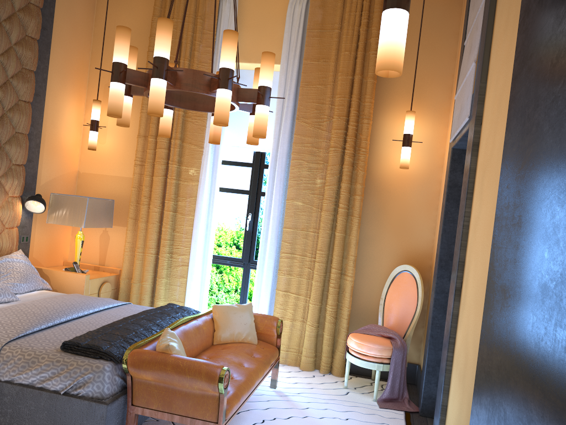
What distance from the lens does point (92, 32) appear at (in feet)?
17.9

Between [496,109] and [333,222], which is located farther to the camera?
[333,222]

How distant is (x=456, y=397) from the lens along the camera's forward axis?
8.58 ft

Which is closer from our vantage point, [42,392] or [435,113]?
[42,392]

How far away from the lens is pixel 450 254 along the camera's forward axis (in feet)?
12.8

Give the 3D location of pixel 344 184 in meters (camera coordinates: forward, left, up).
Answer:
(4.66, -0.59, 0.37)

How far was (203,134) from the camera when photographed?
16.5 feet

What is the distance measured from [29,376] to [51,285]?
2.15 m

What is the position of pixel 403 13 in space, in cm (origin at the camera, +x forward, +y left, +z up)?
(157, -39, 67)

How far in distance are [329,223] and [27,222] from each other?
2.92 metres

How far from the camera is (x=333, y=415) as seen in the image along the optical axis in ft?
12.2

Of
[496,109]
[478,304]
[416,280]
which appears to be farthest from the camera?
[416,280]

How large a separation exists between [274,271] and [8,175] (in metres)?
2.61

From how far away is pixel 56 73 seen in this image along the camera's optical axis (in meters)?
4.98

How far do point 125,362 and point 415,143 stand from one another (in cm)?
331

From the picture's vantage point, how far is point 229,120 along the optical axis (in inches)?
211

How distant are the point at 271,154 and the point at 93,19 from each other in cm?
259

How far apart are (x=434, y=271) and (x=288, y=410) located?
1.62 meters

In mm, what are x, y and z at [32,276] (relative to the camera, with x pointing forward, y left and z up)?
(4365, 2232, -482)

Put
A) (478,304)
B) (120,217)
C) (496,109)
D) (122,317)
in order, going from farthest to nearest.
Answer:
1. (120,217)
2. (122,317)
3. (496,109)
4. (478,304)

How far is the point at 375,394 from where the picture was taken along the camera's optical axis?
4116mm

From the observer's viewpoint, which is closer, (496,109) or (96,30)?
(496,109)

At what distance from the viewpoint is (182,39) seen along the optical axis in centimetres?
508
